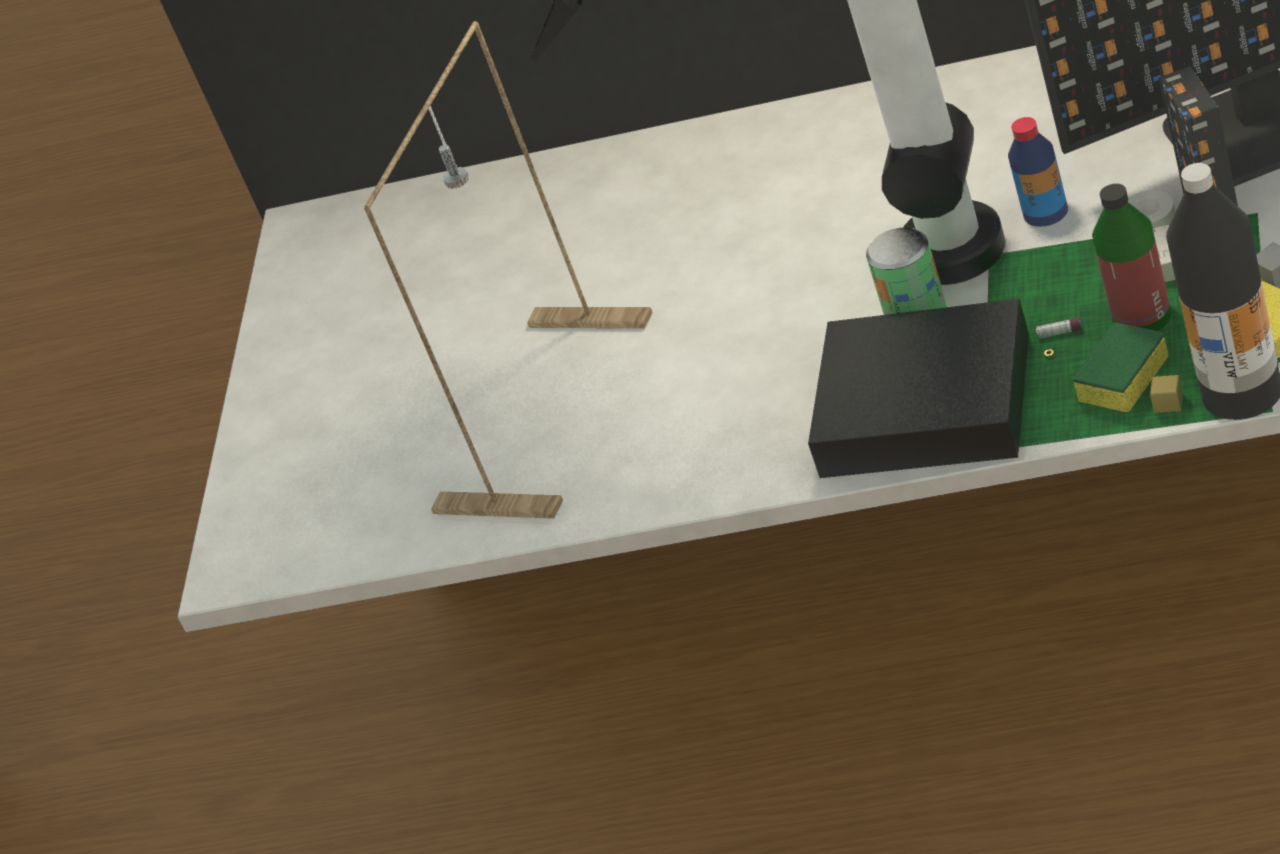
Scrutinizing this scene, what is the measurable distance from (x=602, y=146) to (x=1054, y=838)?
1.084 metres

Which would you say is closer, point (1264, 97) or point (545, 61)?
point (1264, 97)

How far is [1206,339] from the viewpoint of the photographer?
3.216m

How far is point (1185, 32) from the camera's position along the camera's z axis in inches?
138.75

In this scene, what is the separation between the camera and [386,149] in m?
4.054

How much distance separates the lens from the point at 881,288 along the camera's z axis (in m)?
3.507

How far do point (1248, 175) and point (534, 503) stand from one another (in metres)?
0.931

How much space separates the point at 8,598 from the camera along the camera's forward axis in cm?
486.9

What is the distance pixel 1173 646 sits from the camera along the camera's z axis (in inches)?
160.44

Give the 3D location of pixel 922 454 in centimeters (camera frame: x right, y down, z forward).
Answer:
(31.4, 3.1, 335.4)

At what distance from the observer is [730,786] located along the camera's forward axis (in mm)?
4117

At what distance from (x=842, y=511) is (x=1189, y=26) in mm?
710

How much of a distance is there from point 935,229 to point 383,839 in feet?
4.154

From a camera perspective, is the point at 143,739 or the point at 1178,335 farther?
the point at 143,739

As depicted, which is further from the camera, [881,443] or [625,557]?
[625,557]

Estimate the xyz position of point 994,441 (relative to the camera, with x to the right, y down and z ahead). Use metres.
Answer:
(0.391, 0.016, 3.324)

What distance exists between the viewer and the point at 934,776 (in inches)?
158.48
